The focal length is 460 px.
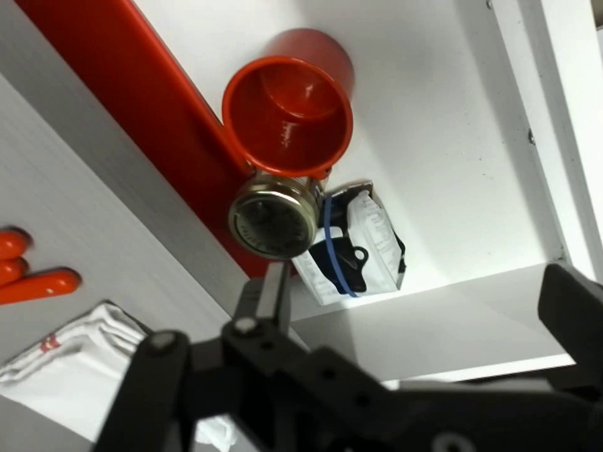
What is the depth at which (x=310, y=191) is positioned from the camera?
0.375 m

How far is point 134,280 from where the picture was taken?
29.8cm

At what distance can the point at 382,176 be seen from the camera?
0.428 meters

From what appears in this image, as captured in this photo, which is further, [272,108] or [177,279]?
[272,108]

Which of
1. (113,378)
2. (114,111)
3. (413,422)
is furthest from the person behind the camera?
(114,111)

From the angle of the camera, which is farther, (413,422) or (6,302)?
(6,302)

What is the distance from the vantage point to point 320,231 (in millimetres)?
433

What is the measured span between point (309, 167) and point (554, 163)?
6.50 inches

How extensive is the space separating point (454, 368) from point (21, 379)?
0.357 m

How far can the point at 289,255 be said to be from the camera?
0.392 metres

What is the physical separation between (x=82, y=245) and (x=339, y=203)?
0.222 m

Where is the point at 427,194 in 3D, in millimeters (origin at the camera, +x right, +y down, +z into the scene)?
(119, -30, 430)

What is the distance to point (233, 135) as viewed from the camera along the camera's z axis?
34.2 cm

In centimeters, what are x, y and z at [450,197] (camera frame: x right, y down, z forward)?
(14.0, -2.7, 42.8)

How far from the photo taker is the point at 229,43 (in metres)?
0.375

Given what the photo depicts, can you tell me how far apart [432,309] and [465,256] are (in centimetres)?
6.6

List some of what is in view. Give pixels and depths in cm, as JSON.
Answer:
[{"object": "lidded jar", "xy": [272, 220], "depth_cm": 37.2}, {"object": "packet", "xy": [379, 245], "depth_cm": 41.2}]

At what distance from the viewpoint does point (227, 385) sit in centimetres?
11.6
